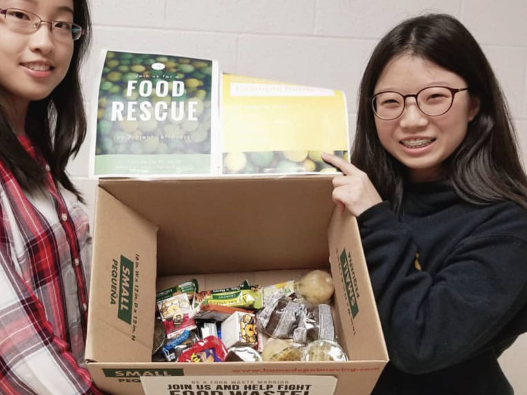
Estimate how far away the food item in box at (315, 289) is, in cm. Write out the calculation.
Edge pixels: (296, 287), (334, 287)
True size ≈ 7.4 cm
Size in the image = 334 - 296 = 38 px
Focal length ≈ 530 px
Distance from the camera = focal length * true size / size in the image = 530 * 7.4 / 38 = 103.2 cm
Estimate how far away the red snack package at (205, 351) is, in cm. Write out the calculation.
Edge pixels: (178, 356), (226, 354)
True size ≈ 8.1 cm
Size in the image = sqrt((226 - 178)^2 + (356 - 354)^2) = 48 px
Distance from the camera = focal length * true size / size in the image = 530 * 8.1 / 48 = 89.4 cm
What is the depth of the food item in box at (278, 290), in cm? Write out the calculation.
Edge pixels: (262, 297), (295, 283)
True size ≈ 7.3 cm
Size in the image = sqrt((295 - 262)^2 + (297 - 283)^2) = 36 px
Distance from the camera = focal length * true size / size in the image = 530 * 7.3 / 36 = 107.5 cm
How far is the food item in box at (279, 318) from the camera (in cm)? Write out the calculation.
Edge pixels: (256, 315), (301, 315)
True size ≈ 8.2 cm
Size in the image = 301 - 256 = 45 px
Distance from the camera = focal length * true size / size in the image = 530 * 8.2 / 45 = 96.6 cm
